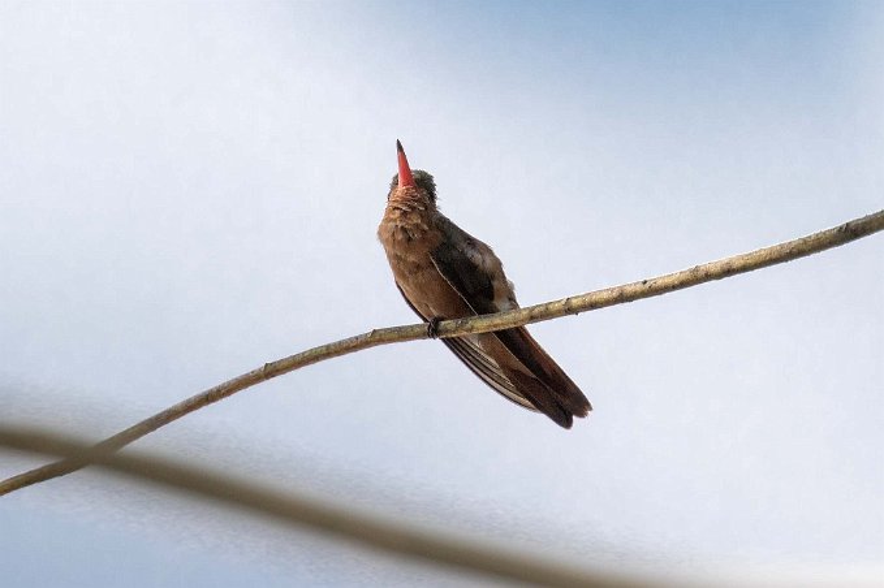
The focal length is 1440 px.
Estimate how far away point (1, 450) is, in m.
0.178
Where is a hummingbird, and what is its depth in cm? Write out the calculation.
Position in the image: (469, 292)
Edges: (396, 143), (565, 427)
Size in the image = √((565 - 396)² + (427 - 143)²) = 330 px
Actual size ≈ 9.3 cm
Distance from the camera = focal length × actual size / size in the image = 1440 × 9.3 / 330 = 40.6 cm
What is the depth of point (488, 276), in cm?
41.2
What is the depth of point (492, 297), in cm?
41.1
